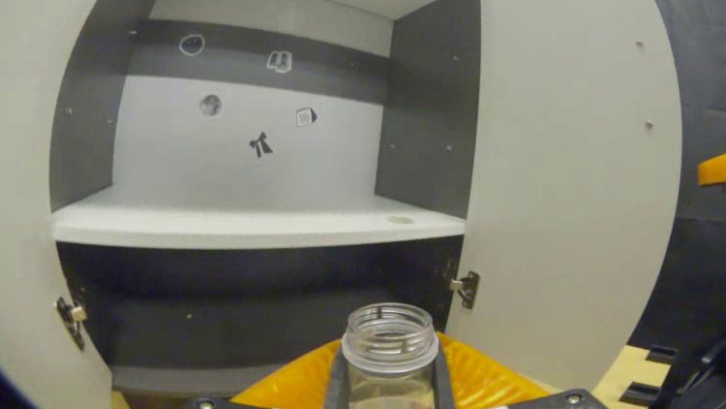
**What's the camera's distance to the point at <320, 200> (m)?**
0.591 meters.

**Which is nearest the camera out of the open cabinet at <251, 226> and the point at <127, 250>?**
The nearer one is the open cabinet at <251, 226>.

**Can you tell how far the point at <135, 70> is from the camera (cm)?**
It's roughly 37.5 centimeters from the lens.

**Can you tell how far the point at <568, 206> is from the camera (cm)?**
Estimated at 27.9 centimeters.

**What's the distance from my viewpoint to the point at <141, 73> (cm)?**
The point at <141, 73> sits about 38.4 centimeters away.

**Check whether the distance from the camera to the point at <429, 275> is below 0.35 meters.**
no

